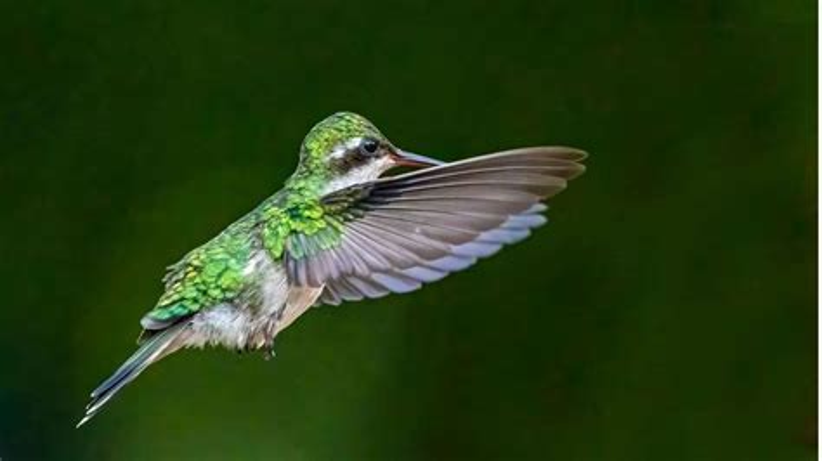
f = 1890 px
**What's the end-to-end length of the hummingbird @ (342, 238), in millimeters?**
about 92 millimeters

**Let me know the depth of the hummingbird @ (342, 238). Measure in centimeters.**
about 30.3 centimeters

